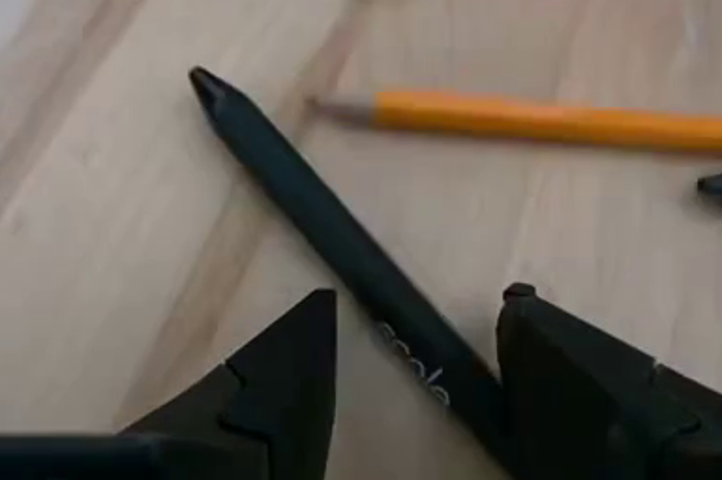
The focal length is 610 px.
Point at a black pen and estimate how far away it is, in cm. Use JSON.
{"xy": [315, 233], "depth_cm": 11.4}
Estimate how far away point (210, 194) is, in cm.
12.0
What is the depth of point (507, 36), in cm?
14.2
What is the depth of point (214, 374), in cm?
7.2
